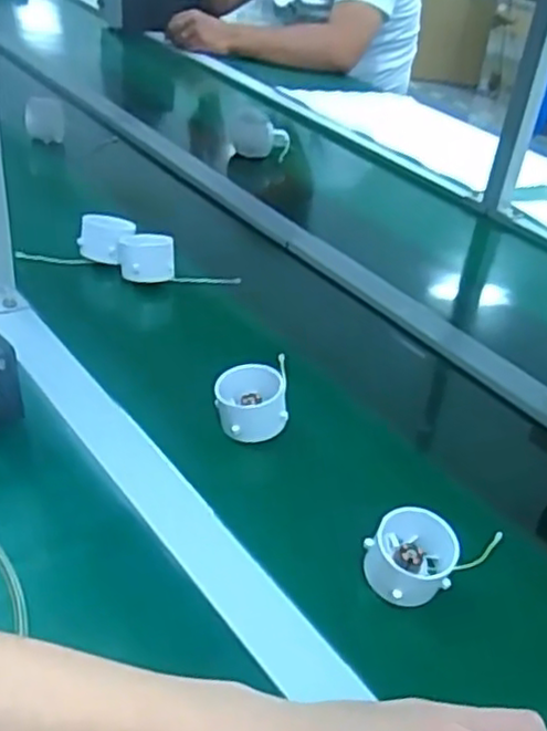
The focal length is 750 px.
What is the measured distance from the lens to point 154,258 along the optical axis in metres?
0.743

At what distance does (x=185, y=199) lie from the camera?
3.383 feet

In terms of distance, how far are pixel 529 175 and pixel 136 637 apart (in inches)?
44.30

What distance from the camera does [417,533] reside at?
470 mm

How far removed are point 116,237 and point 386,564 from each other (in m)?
0.452

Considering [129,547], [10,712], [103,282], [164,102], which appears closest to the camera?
[10,712]

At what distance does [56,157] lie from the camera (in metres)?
1.113

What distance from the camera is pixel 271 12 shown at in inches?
77.42

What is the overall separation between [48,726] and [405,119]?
4.584 ft

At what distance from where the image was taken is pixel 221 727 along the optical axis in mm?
310

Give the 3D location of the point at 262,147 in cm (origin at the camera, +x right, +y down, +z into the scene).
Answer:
(-1.3, -30.8, 112.0)

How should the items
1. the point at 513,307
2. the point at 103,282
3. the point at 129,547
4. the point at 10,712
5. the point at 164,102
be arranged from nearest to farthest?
the point at 10,712 → the point at 129,547 → the point at 103,282 → the point at 513,307 → the point at 164,102

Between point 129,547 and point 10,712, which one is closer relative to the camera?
point 10,712

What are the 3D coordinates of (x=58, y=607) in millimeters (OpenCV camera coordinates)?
(-122, 138, 425)

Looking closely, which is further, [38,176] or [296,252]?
[38,176]

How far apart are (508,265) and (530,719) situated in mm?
827

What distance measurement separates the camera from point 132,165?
1.101 metres

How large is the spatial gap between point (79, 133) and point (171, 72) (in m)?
0.531

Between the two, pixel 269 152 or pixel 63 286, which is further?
pixel 269 152

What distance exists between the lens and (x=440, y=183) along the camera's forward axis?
1159mm

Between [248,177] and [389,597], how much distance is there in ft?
2.674

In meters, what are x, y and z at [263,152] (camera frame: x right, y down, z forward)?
(-0.011, -0.303, 1.124)

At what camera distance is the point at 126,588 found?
1.421ft
